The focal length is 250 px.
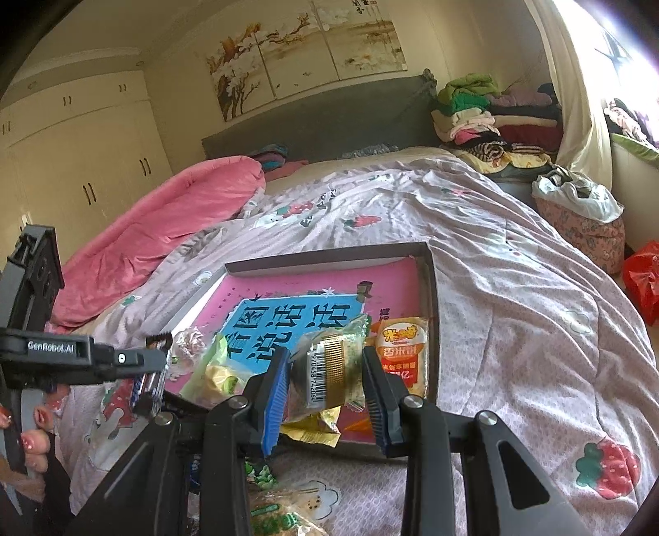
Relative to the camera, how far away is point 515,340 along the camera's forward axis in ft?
0.528

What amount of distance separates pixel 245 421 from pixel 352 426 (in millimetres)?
89

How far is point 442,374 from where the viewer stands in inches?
6.80

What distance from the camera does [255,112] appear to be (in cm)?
191.3

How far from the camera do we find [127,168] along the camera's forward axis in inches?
71.45

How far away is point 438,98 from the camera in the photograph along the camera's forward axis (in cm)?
133.8

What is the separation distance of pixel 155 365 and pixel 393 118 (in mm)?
2086

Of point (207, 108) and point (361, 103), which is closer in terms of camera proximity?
point (361, 103)

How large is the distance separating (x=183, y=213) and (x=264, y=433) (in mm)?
872

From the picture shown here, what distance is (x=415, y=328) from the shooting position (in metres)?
0.178

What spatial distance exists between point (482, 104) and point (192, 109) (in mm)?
2722

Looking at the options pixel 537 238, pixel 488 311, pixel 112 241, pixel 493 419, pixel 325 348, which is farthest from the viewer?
pixel 112 241

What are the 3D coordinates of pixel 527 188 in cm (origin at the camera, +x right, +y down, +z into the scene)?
(112.8, -56.2, 100.1)

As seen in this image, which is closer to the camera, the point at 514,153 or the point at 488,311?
the point at 488,311

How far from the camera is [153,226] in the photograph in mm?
664

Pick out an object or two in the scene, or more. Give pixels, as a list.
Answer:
- biscuit packet [284,516]

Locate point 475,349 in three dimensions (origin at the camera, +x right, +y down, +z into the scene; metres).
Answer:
(0.121, 0.050, 0.177)

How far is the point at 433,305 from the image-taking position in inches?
7.98
